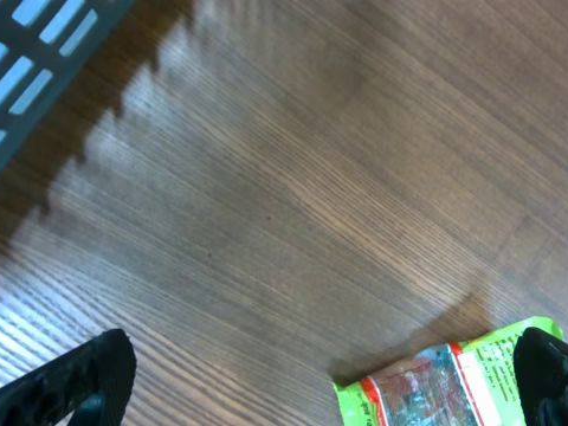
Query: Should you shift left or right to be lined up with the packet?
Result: Right, no doubt.
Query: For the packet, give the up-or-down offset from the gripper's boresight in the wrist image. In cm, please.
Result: 15.6 cm down in the wrist view.
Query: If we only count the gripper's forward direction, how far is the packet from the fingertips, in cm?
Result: 11.8 cm.
